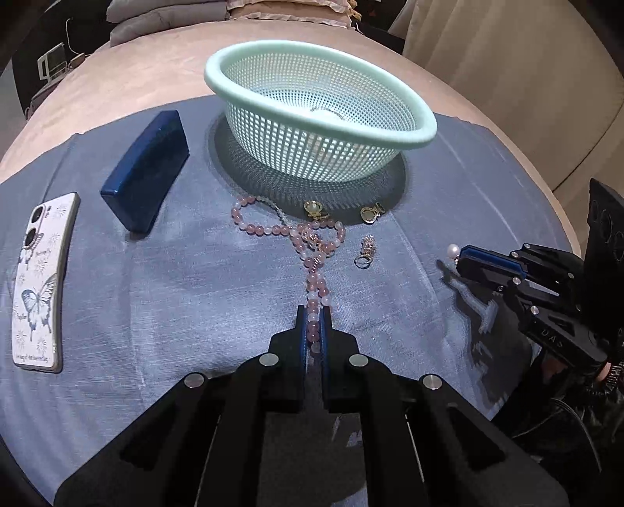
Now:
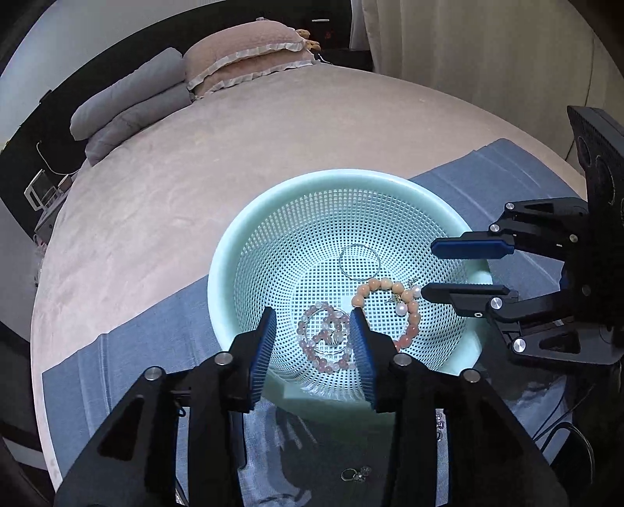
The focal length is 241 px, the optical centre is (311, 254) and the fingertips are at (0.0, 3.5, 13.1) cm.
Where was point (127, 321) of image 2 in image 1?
[108, 122]
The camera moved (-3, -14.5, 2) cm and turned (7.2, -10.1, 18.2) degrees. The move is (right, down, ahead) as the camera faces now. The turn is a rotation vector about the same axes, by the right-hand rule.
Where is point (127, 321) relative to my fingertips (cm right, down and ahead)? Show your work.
In image 1: (108, 122)
Lens distortion: too large to triangulate
Depth by eye: about 23.5 cm
Right of the camera: about -23.7 cm
Down from the camera: about 8.6 cm
Offset = (right, down, depth) - fingertips = (-23.7, 8.6, 23.5) - (0.0, 3.5, 13.1) = (-23.7, 5.1, 10.4) cm
Between the fingers? no
